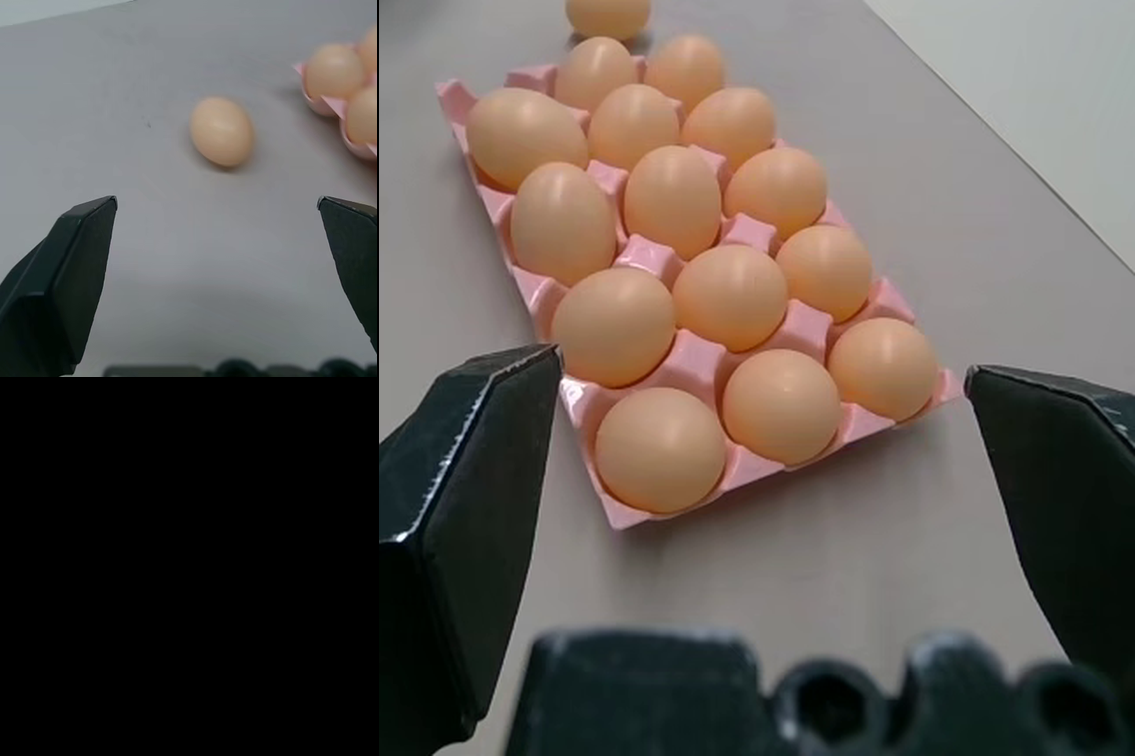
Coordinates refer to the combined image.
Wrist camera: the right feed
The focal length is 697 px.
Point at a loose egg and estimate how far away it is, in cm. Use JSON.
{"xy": [607, 5], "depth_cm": 38.5}
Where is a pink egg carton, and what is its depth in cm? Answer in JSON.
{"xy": [539, 292], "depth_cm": 24.4}
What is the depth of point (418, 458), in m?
0.064
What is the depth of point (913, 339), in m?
0.246
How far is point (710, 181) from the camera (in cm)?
28.0
